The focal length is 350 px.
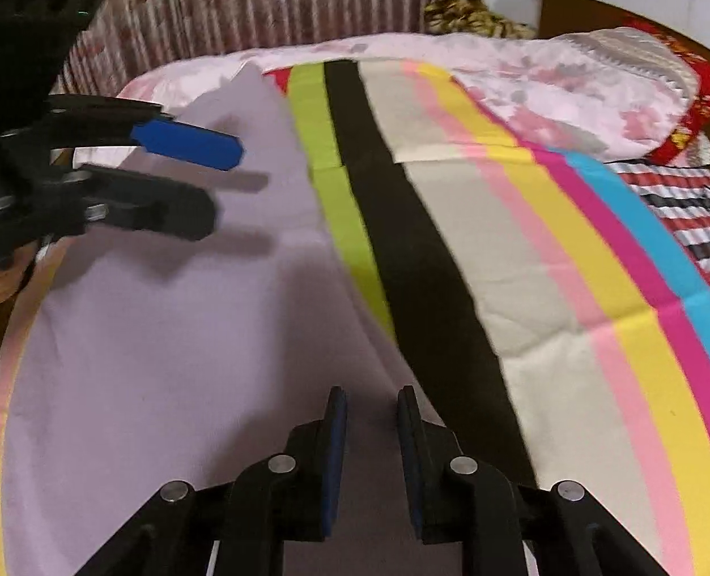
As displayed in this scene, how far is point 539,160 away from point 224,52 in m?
1.909

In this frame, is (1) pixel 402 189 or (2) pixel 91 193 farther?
(1) pixel 402 189

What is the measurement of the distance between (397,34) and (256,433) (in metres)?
1.228

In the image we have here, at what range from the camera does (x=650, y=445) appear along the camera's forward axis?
4.61 inches

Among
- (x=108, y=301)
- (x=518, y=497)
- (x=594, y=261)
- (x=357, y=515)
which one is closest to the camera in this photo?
(x=518, y=497)

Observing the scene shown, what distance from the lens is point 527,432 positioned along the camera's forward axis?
13.0 centimetres

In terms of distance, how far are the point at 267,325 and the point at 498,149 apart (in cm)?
25.6

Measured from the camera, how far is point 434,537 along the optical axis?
6.1cm

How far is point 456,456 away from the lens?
0.264 feet

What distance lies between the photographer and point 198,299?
0.166m

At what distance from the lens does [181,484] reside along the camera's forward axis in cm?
6.7

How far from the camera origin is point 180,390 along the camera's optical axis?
138 mm

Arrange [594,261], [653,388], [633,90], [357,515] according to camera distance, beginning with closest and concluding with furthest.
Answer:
[357,515] < [653,388] < [594,261] < [633,90]

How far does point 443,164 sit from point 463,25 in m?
1.727

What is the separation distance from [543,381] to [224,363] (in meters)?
0.148

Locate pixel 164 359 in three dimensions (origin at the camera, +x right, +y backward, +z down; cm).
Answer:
(-9.1, -14.8, 3.2)

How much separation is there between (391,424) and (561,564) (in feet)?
0.278

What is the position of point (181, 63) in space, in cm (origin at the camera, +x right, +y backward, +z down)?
(-50.7, -77.2, -66.1)

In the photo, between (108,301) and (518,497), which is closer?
(518,497)

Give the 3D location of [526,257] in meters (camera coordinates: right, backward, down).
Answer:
(0.105, -0.197, -0.020)

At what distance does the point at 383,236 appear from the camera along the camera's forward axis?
0.680 ft

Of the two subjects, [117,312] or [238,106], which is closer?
[117,312]

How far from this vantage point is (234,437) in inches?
4.99
